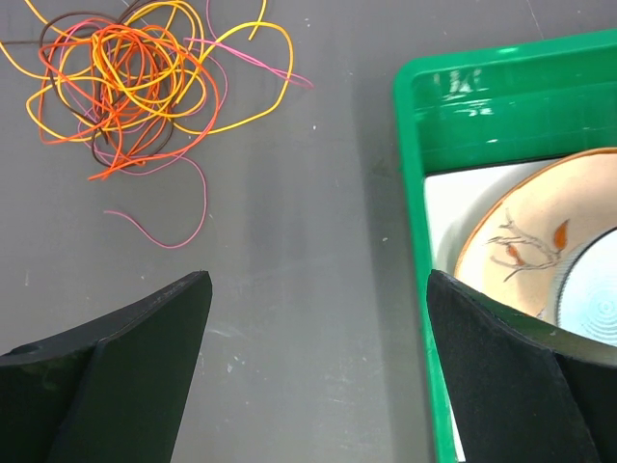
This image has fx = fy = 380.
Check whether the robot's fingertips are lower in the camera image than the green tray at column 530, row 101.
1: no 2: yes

2

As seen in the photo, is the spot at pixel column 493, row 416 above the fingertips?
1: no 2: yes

1

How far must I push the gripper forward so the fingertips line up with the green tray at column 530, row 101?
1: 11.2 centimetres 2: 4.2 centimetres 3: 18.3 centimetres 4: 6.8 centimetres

3

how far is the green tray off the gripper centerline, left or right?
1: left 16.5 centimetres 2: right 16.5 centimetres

2

